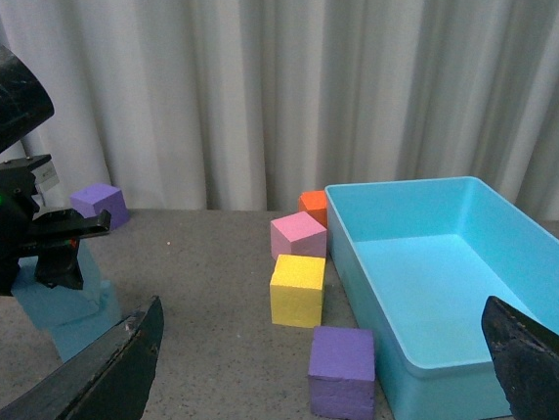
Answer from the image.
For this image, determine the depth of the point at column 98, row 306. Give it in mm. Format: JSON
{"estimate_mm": 387}
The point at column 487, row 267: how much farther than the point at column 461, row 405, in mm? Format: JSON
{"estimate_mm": 216}
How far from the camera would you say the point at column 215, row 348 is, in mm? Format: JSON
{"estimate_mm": 432}
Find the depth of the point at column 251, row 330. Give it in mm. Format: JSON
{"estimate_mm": 455}
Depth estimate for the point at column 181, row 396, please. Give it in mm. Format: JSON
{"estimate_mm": 380}
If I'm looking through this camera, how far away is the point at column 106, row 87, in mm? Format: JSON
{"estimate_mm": 628}
